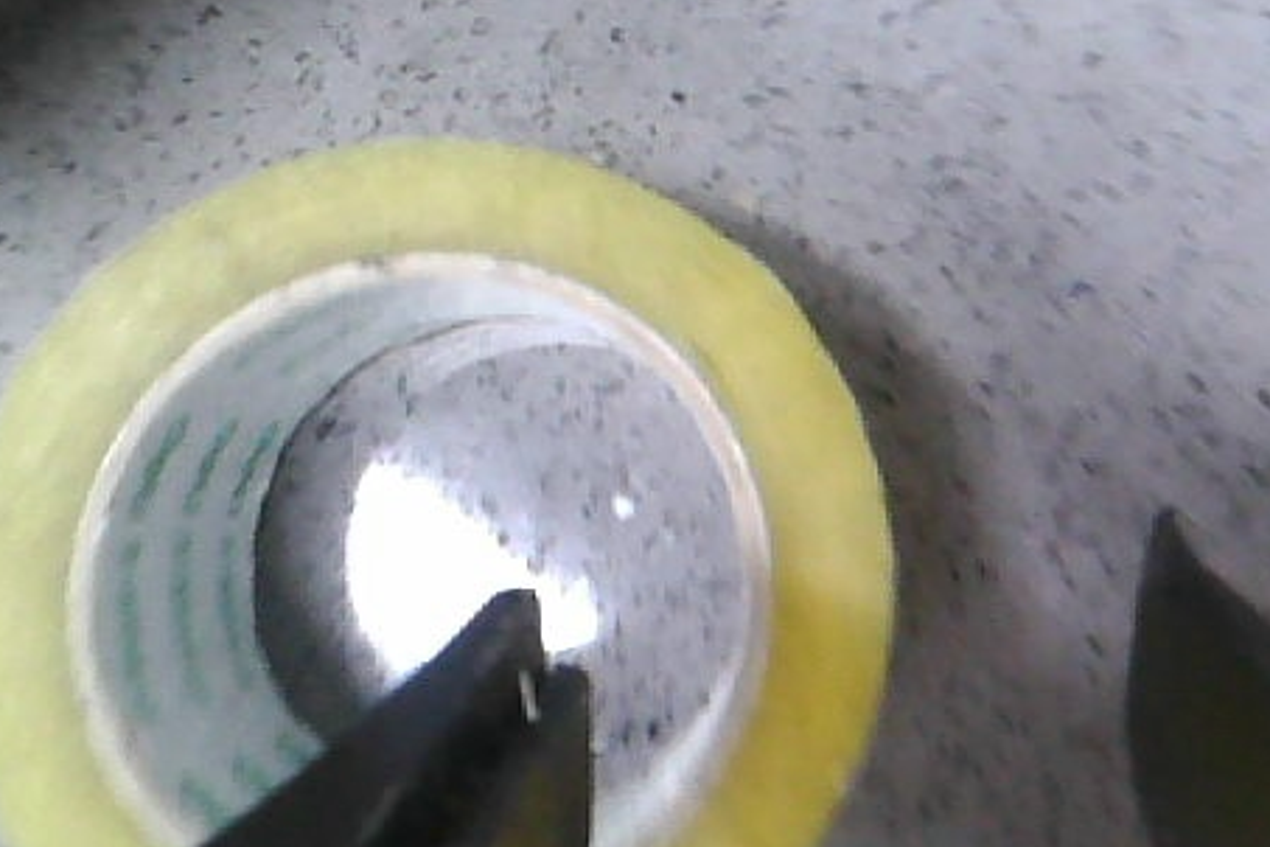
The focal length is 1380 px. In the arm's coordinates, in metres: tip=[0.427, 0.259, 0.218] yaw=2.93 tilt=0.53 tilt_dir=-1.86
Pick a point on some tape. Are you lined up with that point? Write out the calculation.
Tape: pixel (337, 256)
Where the gripper would land: (838, 641)
Offset right in the image: about -0.059 m
Offset up in the image: about 0.047 m
Image right, in the arm's axes = (cos(yaw), sin(yaw)) = (cos(2.93), sin(2.93)) = (-0.978, 0.210)
Image up, in the arm's axes = (-sin(yaw), cos(yaw)) = (-0.210, -0.978)
Move = offset right * image right + offset up * image up = -0.059 * (-0.978, 0.210) + 0.047 * (-0.210, -0.978) = (0.048, -0.058) m
New position = tip + move = (0.427, 0.259) + (0.048, -0.058) = (0.475, 0.201) m
Distance to move = sqrt(0.048^2 + (-0.058)^2) = 0.075 m
Lined up (within 0.02 m)? 0.075 >= 0.02, so no
